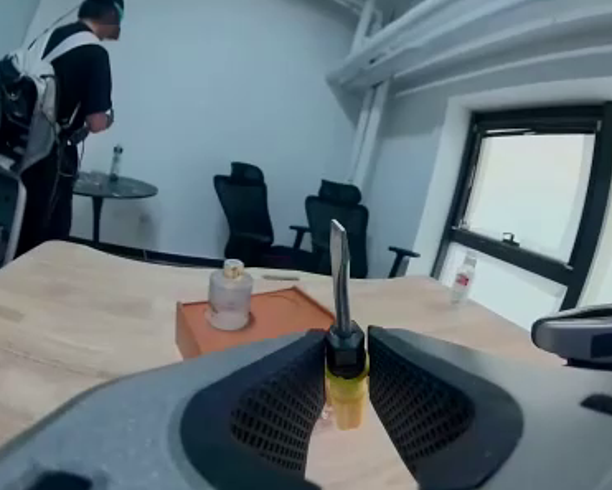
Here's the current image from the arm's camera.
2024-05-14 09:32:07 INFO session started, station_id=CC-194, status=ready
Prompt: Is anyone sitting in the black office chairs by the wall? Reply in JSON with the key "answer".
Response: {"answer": "no"}

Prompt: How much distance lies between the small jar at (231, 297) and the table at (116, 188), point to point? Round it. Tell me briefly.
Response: roughly 1.54 m

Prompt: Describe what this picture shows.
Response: A gripper holds a screwdriver upright above a wooden table with a clear container and an orange box on it, while a person wearing a backpack stands in the background near some black chairs.

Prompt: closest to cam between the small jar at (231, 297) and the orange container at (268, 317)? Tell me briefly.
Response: It's the small jar.

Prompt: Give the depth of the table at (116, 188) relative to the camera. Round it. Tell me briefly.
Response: It's 1.38 m away.

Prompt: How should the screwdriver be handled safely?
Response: Hold it firmly by the handle and keep the metal tip pointed away from people.

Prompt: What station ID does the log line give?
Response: The station ID in the log line is CC-194.

